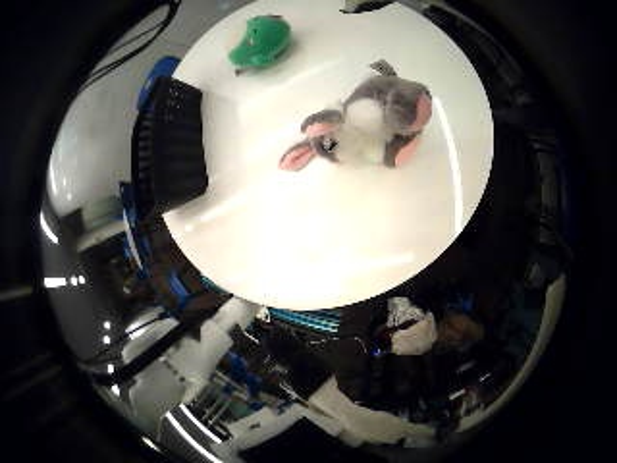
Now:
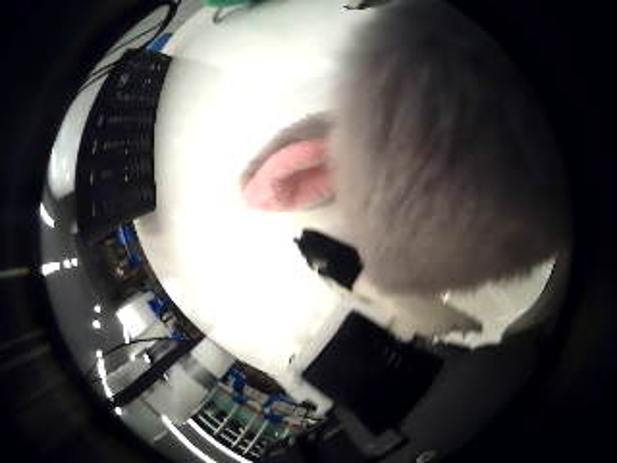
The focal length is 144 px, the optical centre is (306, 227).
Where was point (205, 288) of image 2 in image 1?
[247, 229]
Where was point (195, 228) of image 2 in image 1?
[247, 189]
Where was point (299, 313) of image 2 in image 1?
[303, 215]
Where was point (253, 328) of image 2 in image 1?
[278, 245]
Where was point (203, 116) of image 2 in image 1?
[253, 136]
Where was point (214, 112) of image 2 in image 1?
[260, 135]
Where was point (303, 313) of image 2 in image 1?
[305, 215]
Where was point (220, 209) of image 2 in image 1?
[266, 175]
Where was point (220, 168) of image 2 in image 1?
[266, 158]
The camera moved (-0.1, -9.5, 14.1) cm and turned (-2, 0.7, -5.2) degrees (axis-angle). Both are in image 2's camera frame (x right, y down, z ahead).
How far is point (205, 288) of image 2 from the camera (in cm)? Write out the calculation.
Same point in image 1: (247, 229)
Lens distortion: too large to triangulate
Estimated depth ≈ 15.2 cm
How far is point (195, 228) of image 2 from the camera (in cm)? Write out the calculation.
Same point in image 1: (247, 189)
Lens distortion: too large to triangulate
Estimated depth ≈ 12.1 cm
